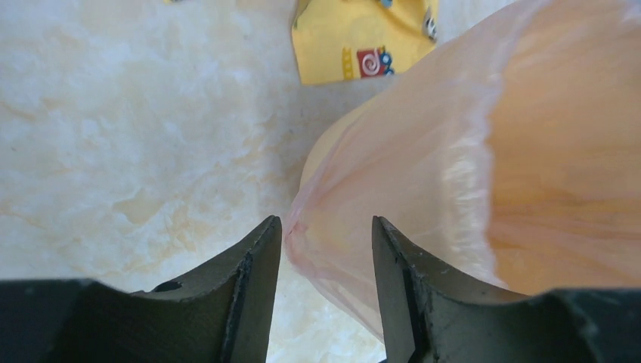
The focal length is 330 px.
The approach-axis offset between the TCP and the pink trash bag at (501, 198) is 5 in.
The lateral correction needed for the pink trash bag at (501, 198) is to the right.
